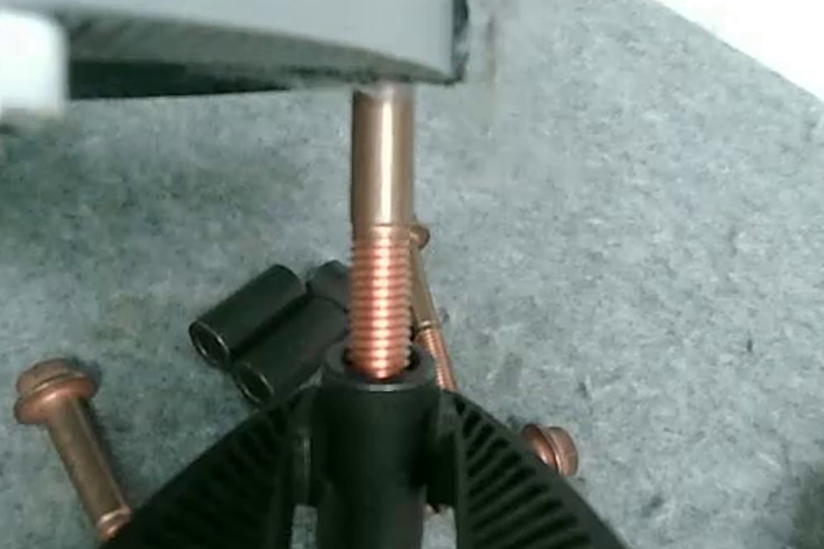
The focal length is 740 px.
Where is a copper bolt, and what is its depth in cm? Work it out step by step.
Pixel: (55, 390)
Edge pixels: (31, 367), (120, 491)
Span in the image = sqrt((120 - 31)^2 + (491 - 367)^2) = 153 px
Real span ≈ 4.0 cm
Distance from the camera = focal length * real span / span in the image = 740 * 4.0 / 153 = 19.3 cm
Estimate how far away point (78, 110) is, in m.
0.273
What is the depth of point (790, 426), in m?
0.253
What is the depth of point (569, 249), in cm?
28.6
